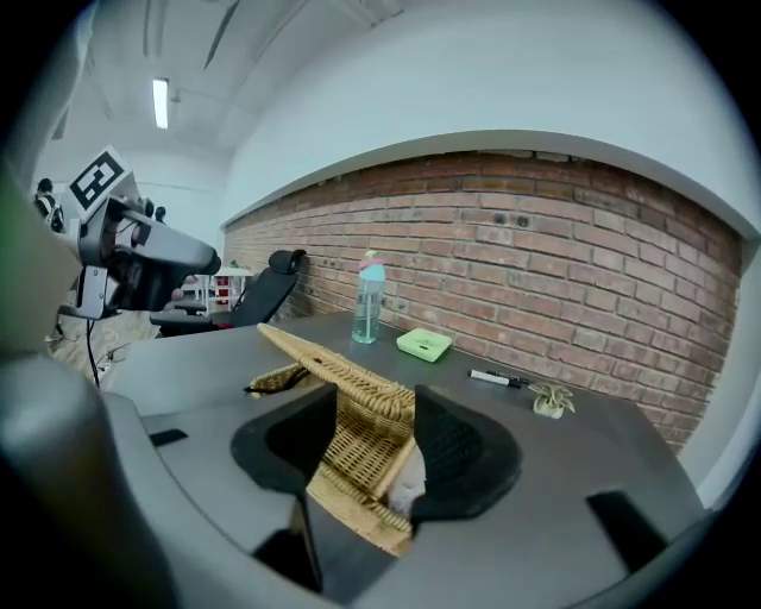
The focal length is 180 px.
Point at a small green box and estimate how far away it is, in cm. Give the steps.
Pixel: (421, 343)
Opposite edges: (403, 335), (443, 351)
Size in pixels = sqrt((443 - 403)^2 + (351 - 335)^2) = 43 px
Physical size ≈ 13.1 cm
Distance from the camera = focal length * physical size / size in pixels = 180 * 13.1 / 43 = 54.8 cm
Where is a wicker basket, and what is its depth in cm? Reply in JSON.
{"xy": [371, 447], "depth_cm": 20.0}
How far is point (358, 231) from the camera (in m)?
0.807
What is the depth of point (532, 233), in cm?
42.1
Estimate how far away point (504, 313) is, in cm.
48.7
